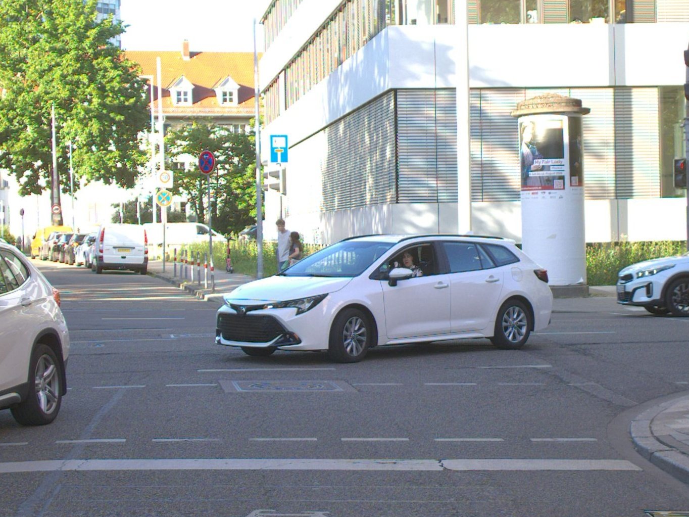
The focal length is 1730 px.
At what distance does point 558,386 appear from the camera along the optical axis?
16.9m

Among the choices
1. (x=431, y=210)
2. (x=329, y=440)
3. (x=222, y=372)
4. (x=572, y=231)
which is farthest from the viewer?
(x=431, y=210)

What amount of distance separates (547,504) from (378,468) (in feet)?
5.29

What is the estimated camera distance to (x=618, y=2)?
5131 centimetres

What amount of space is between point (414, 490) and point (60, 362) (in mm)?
4264

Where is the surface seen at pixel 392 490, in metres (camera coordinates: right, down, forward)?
(0.29, 1.40, 10.53)

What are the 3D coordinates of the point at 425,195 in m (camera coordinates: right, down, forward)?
(2.21, -1.69, 47.14)

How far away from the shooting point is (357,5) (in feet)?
192

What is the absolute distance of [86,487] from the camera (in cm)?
1052

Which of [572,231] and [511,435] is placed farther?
[572,231]

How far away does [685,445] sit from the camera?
12.4 meters

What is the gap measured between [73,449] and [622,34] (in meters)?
37.2

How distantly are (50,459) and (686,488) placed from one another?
4265 mm

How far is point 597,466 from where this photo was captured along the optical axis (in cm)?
1156

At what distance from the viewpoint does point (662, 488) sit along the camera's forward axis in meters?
10.7

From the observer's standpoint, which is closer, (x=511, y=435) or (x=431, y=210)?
(x=511, y=435)

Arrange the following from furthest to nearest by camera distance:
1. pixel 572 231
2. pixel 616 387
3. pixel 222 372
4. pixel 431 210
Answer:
pixel 431 210 → pixel 572 231 → pixel 222 372 → pixel 616 387

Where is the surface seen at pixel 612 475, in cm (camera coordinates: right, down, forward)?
(173, 139, 1119)

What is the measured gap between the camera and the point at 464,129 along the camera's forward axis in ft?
155

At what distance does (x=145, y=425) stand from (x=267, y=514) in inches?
169

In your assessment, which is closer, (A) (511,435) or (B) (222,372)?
(A) (511,435)

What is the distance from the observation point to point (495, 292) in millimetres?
20858

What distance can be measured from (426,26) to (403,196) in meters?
4.86
